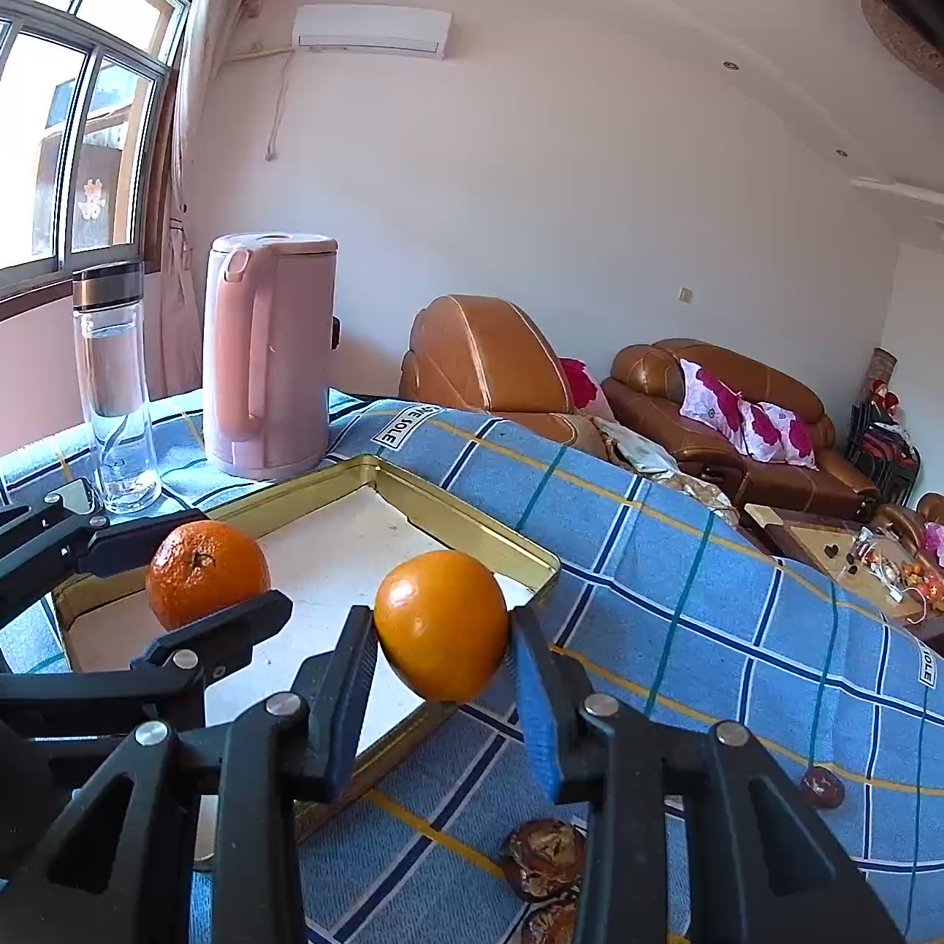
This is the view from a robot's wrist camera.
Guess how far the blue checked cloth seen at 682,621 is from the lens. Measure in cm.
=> 30.5 centimetres
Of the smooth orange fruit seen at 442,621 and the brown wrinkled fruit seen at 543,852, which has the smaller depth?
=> the smooth orange fruit
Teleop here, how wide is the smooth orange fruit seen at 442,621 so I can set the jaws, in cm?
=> 3.1 centimetres
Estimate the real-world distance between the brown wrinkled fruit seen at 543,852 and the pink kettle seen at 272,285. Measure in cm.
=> 40.4 centimetres
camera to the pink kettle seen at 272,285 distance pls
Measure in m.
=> 0.308 metres
